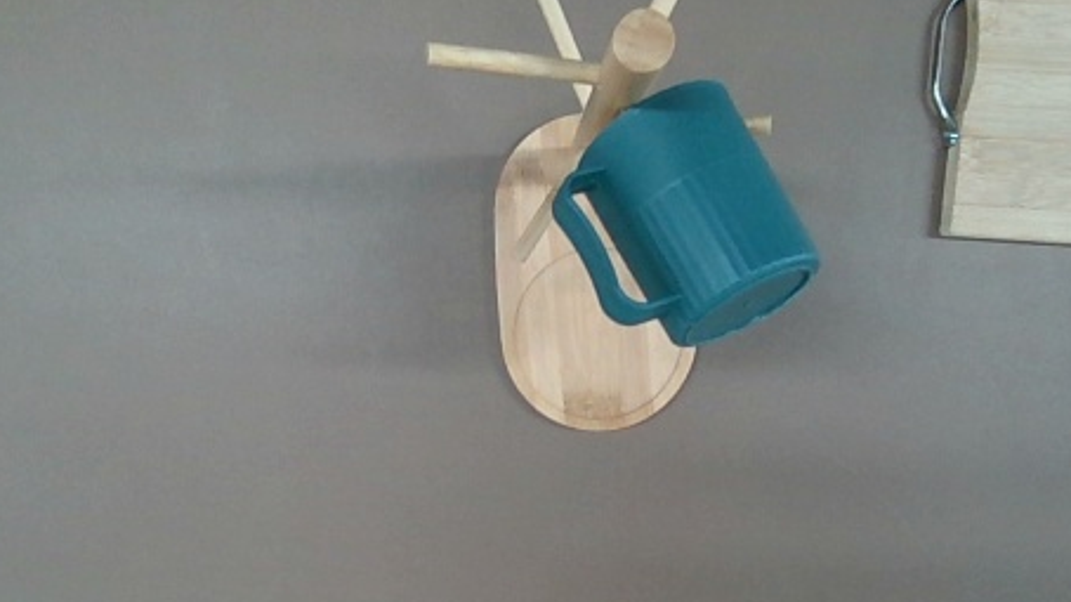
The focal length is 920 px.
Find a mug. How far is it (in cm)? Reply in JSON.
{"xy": [692, 204], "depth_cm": 38.6}
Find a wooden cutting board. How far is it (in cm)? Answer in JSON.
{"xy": [1041, 164], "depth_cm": 61.6}
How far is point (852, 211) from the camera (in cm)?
63.8
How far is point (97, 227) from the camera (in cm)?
64.8
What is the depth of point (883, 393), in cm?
65.4
